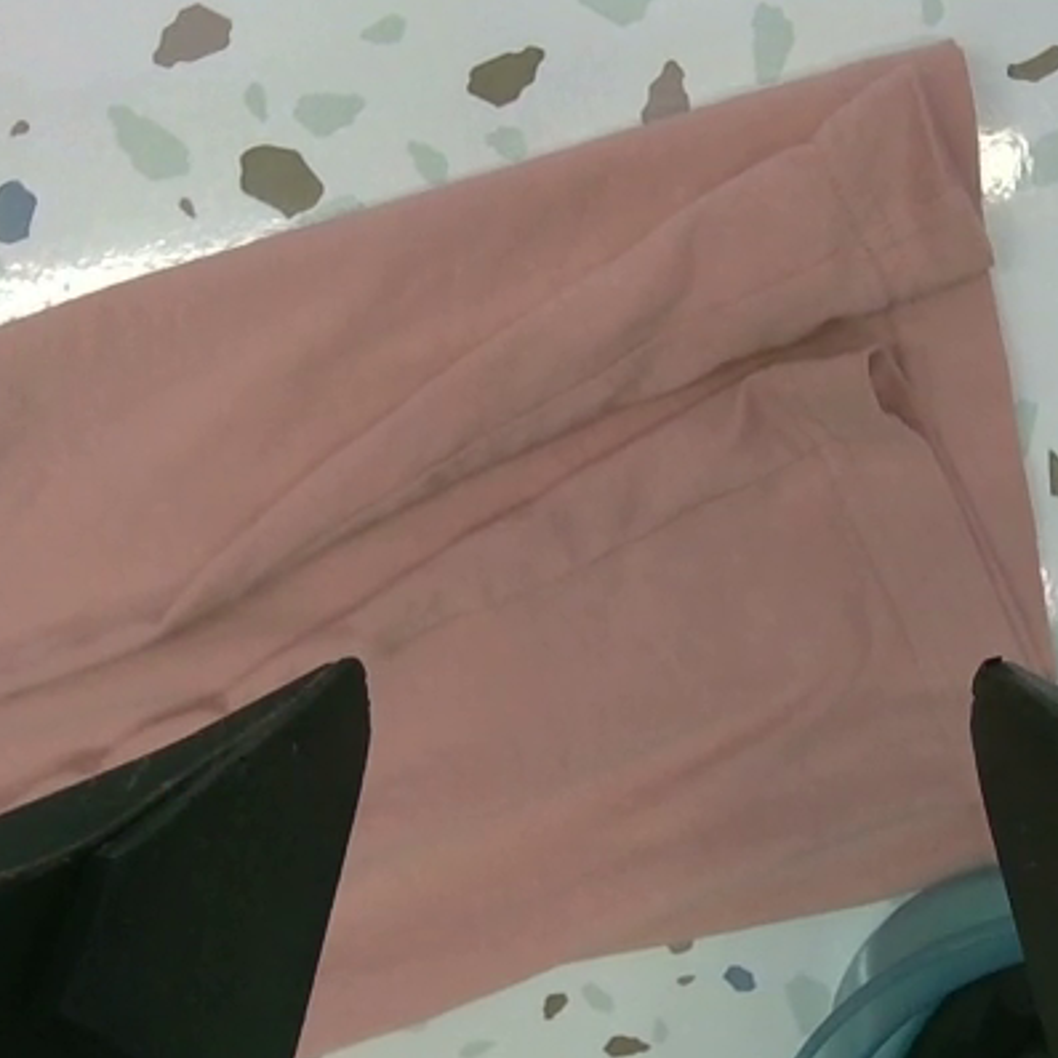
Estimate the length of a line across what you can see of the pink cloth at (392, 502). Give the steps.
Physical span ≈ 21.6 cm
Opposite edges: (315, 228), (525, 977)
Apparent span = √((525 − 315)² + (977 − 228)²) = 778 px
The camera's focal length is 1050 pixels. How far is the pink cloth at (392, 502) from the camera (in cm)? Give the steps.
Distance from the camera = focal length × physical span ÷ apparent span = 1050 × 21.6 ÷ 778 = 29.2 cm
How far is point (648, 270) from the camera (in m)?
0.259
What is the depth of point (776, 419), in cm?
26.6
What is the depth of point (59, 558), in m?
0.285
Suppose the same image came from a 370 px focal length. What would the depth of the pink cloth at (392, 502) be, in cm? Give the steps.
Distance from the camera = focal length × physical span ÷ apparent span = 370 × 21.6 ÷ 778 = 10.3 cm
